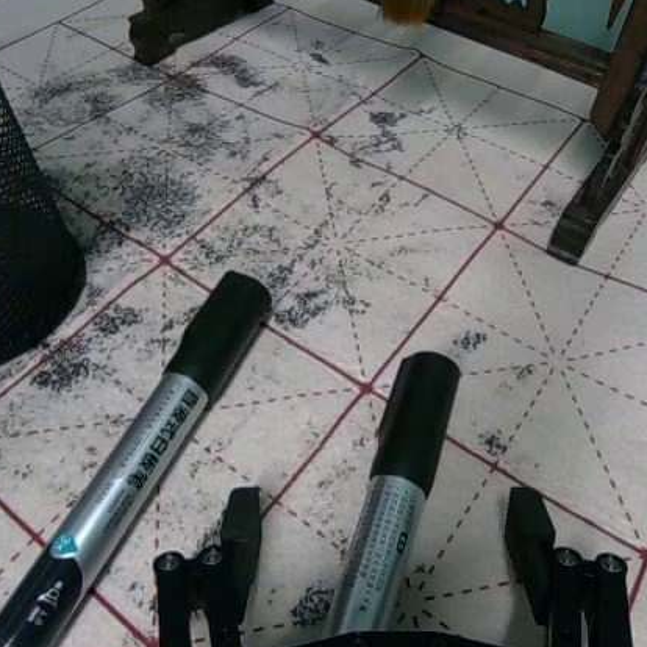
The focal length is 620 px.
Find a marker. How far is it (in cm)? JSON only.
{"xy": [219, 336], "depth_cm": 20.9}
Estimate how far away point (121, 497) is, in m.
0.175
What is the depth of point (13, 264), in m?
0.202
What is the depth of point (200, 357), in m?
0.203
